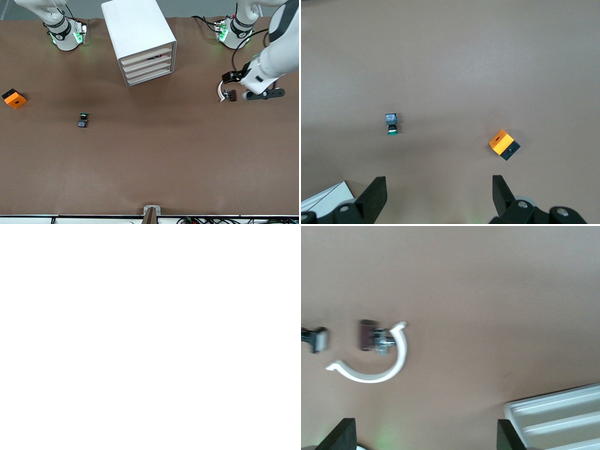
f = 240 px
Estimate, in the real 3D scene, the distance from the small black clip located at column 311, row 338 to the surface at column 339, row 336. No need to be exact.
=> About 55mm.
How far away from the viewer does the small black clip located at column 311, row 338 sit? No need to be exact.
=> About 472mm.
How far does the camera sit from the surface at column 343, row 366? No need to be exact.
=> About 523mm.
Measure how far the surface at column 343, row 366 and the surface at column 370, row 285 are from each other. No need to be exact.
=> About 195mm.
Find the distance between the surface at column 422, row 293 and the camera. No need to be exact.
=> About 479mm.
Guess how far the surface at column 589, row 417 is from the lens. No need to be exact.
=> About 514mm.
Please compute the straight-line distance between the surface at column 422, row 293 and the surface at column 552, row 382. No need to be exact.
=> About 375mm.
Seen from the camera, which is farther off, the surface at column 552, row 382 or the surface at column 380, row 272?
=> The surface at column 552, row 382.
